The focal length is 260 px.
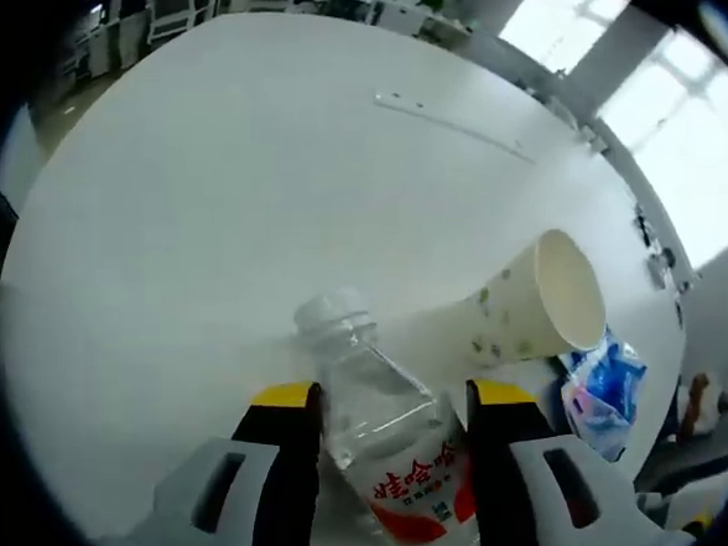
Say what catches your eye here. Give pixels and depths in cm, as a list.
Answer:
- white table [212,188]: 16.0 cm

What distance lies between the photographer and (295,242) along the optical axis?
161 mm

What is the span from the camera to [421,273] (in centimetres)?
17.7

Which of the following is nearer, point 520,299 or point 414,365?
point 520,299

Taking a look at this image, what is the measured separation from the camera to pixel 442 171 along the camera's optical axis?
23.8 cm

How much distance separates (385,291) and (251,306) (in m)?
0.081

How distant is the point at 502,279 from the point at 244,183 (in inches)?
6.98

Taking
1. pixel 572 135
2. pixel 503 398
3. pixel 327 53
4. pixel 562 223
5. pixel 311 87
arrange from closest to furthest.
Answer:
1. pixel 503 398
2. pixel 311 87
3. pixel 562 223
4. pixel 327 53
5. pixel 572 135

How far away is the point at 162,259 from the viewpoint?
5.10 inches

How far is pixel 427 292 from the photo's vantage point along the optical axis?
0.172 meters

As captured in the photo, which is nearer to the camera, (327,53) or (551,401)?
(551,401)

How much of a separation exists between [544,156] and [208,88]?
0.555m

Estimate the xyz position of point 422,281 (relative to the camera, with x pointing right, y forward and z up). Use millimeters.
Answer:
(40, 174, -6)

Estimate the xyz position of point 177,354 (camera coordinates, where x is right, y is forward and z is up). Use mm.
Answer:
(-102, 112, -44)

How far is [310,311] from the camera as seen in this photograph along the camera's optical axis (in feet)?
0.360

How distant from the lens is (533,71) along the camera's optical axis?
1.300m

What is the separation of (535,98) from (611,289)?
6.387 ft

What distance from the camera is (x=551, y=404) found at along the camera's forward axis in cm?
15.8
